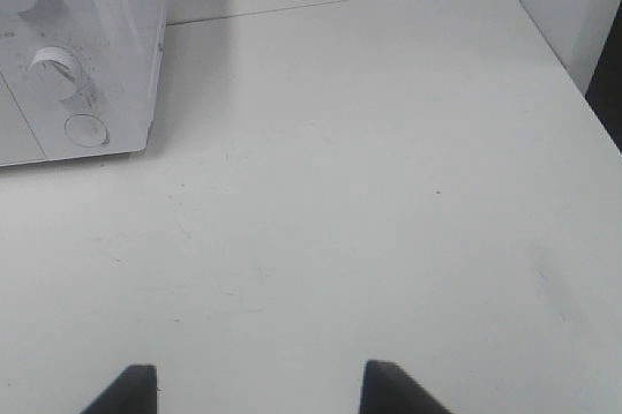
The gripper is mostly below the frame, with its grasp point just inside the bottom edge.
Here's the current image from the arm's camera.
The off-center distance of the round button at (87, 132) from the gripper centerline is 14.1 centimetres to the left.
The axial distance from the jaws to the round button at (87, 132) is 41.5 centimetres.
